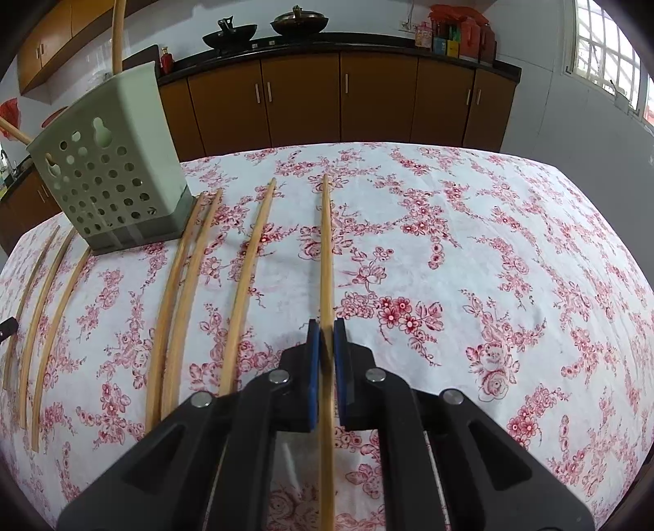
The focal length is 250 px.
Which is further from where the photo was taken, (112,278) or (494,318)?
(112,278)

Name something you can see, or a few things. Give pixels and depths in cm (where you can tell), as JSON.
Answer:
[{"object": "holder", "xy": [110, 179]}, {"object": "single chopstick", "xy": [249, 269], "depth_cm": 16.2}, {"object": "window", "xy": [605, 53]}]

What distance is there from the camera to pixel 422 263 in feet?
0.542

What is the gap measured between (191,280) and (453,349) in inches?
6.72

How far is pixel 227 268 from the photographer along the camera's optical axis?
0.164 metres

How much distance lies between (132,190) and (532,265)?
0.330m

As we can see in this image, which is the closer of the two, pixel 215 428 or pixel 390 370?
pixel 215 428

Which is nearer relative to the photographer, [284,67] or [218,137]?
[284,67]

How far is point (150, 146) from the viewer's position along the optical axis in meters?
0.132

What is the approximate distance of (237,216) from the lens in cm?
20.2

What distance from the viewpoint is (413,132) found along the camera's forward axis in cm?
126.8

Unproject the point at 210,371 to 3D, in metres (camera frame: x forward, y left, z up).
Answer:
(0.118, 0.063, -0.057)

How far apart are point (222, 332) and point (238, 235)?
83mm

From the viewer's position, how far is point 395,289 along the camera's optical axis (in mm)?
151

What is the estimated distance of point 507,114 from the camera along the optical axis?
112.3 cm

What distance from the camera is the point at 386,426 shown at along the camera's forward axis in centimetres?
5.7

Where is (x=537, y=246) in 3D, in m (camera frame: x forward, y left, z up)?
(0.176, -0.201, 0.020)

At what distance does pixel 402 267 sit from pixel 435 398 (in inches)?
4.07
